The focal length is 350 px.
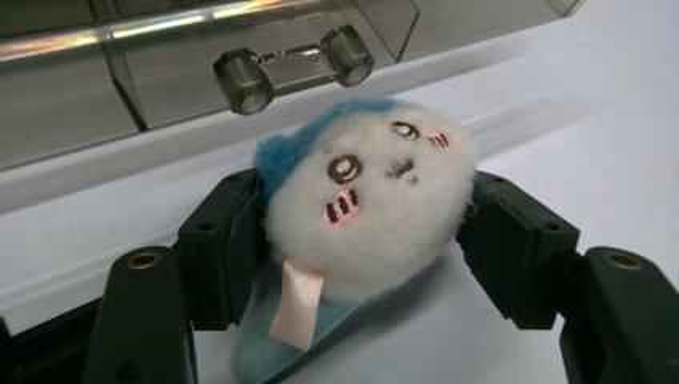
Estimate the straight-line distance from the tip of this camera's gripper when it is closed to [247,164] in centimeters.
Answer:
4.4

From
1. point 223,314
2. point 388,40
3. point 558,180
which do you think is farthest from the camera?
point 558,180

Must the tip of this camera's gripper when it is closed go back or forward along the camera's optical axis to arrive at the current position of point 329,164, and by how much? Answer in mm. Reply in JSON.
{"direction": "back", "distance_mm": 37}

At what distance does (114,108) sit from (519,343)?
12.1cm

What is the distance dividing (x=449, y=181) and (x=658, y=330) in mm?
42

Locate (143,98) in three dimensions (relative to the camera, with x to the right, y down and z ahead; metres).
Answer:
(-0.042, -0.020, 0.073)

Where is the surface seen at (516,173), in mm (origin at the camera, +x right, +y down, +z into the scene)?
(66, -7, 130)

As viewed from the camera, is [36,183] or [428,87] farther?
[428,87]

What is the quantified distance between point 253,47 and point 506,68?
12.8 centimetres

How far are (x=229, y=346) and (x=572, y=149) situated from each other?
0.143 meters

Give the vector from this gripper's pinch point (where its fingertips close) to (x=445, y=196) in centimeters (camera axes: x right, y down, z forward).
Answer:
(1.4, -0.7, -3.6)

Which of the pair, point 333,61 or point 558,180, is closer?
point 333,61

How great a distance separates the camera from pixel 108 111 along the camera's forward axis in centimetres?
7.2

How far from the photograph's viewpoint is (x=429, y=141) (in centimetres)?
8.1

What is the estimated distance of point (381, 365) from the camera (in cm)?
9.4

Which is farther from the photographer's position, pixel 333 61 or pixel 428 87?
pixel 428 87

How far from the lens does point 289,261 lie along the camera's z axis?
0.074m

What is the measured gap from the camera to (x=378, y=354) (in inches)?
3.74

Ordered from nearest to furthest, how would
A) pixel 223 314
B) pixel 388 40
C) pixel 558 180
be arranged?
pixel 223 314 < pixel 388 40 < pixel 558 180

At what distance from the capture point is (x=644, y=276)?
61 mm

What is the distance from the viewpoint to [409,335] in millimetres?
98

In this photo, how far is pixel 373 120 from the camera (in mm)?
82

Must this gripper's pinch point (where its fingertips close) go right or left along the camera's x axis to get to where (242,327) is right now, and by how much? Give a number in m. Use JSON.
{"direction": "left", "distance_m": 0.033}

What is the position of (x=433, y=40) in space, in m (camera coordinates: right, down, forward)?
(0.027, -0.045, 0.102)

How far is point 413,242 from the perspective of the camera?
73 millimetres

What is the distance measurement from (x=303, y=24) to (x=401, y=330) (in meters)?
0.083

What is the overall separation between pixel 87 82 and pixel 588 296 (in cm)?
9.9
